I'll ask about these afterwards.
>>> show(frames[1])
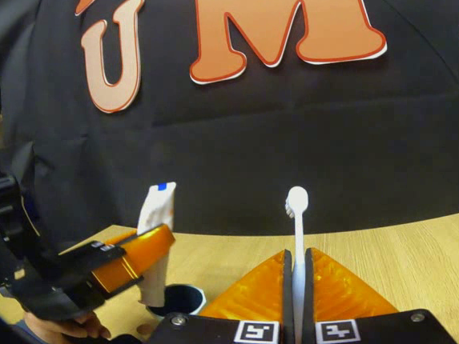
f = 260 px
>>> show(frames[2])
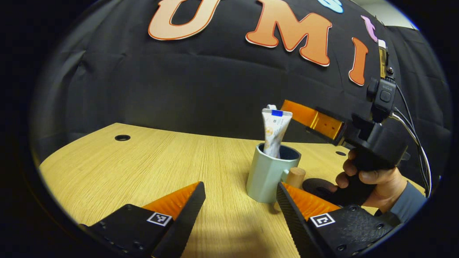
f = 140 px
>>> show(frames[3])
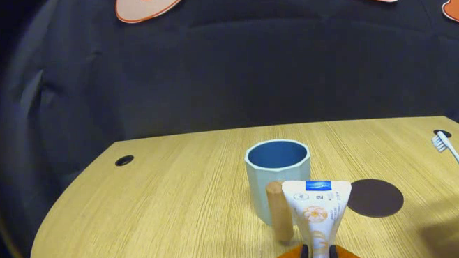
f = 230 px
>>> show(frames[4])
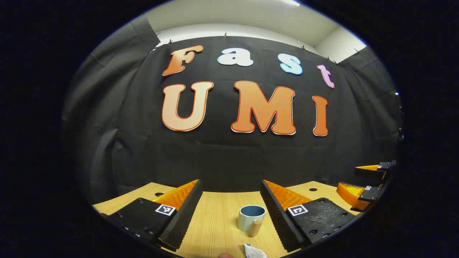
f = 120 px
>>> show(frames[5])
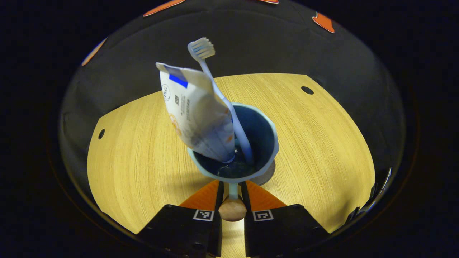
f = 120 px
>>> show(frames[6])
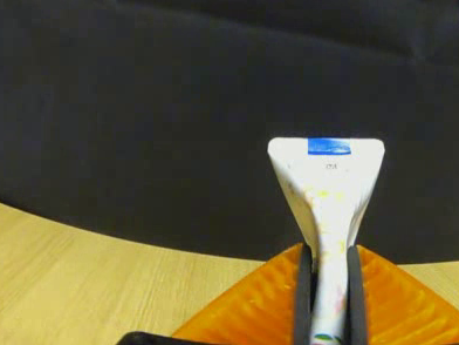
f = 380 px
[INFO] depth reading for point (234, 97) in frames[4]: 53 centimetres.
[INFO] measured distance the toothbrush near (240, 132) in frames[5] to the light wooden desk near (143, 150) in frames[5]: 25 centimetres.
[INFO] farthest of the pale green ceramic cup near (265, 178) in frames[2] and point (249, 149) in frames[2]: Point (249, 149) in frames[2].
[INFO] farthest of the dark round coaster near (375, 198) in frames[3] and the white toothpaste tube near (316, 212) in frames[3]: The dark round coaster.
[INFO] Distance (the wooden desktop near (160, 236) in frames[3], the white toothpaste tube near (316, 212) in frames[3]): 31 centimetres.
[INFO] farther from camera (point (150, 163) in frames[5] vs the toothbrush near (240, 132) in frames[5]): Point (150, 163) in frames[5].
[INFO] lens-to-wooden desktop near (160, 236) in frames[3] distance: 33 centimetres.
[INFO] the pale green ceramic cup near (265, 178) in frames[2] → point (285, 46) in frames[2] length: 51 centimetres.
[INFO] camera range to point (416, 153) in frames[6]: 40 centimetres.
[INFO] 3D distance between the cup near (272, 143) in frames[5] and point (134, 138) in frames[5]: 34 centimetres.
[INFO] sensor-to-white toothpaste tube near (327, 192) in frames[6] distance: 15 centimetres.
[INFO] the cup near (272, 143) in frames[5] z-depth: 10 centimetres.
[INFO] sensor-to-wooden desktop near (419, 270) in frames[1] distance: 26 centimetres.
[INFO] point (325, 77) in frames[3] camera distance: 48 centimetres.
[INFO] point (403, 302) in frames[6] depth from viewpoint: 10 centimetres.
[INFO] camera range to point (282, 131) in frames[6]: 40 centimetres.
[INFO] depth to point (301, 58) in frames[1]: 37 centimetres.
